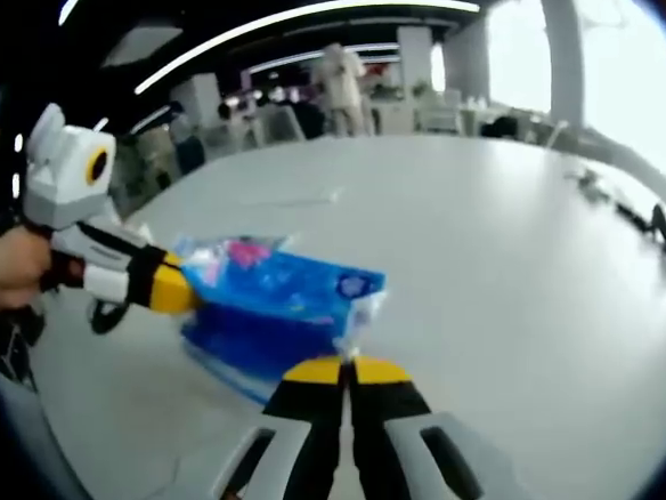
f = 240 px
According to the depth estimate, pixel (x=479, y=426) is 115mm from the camera.
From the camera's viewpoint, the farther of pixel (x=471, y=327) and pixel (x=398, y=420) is pixel (x=471, y=327).
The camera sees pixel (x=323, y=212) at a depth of 396mm.
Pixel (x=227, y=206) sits 498mm from the camera.
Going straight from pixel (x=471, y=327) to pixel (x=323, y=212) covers 285mm.
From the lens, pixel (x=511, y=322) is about 177mm away.
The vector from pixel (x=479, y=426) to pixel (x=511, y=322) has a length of 107mm.
